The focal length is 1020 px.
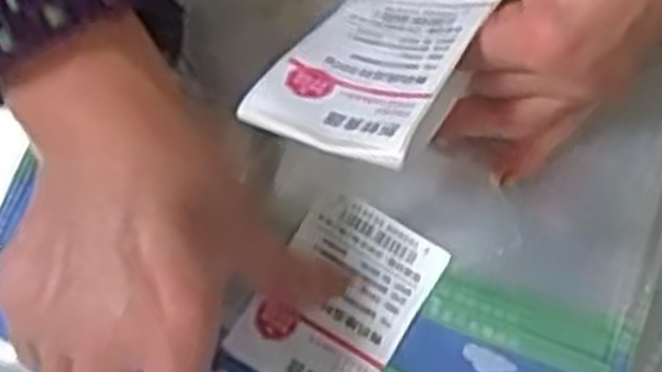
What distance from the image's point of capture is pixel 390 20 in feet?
1.291

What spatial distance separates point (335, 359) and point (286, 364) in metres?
0.019

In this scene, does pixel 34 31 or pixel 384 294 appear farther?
pixel 384 294

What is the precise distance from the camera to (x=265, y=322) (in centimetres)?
41.8

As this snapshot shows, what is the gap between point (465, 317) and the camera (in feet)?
1.355

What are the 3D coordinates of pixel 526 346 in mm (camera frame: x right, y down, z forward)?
(78, 65, 407)

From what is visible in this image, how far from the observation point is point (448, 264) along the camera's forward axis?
41.7 centimetres

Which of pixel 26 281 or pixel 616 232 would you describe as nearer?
pixel 26 281

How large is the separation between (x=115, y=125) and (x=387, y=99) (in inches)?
3.58

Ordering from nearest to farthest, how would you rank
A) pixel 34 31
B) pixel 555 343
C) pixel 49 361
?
pixel 34 31 < pixel 49 361 < pixel 555 343

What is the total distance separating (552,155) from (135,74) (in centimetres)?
17.6

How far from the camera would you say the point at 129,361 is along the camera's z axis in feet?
1.130

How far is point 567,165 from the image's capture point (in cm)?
41.8

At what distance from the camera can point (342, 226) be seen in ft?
1.396

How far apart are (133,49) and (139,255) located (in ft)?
0.218

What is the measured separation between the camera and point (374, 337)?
0.416 meters

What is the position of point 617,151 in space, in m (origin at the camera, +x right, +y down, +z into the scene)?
(0.120, -0.014, 0.417)

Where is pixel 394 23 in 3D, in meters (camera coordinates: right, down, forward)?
(0.024, -0.062, 0.391)

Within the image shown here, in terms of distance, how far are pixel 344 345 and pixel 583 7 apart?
0.166m

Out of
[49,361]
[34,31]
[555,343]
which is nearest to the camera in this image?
[34,31]

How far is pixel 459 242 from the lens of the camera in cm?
41.8

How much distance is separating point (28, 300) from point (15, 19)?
93 mm

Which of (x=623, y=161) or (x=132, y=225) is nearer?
(x=132, y=225)
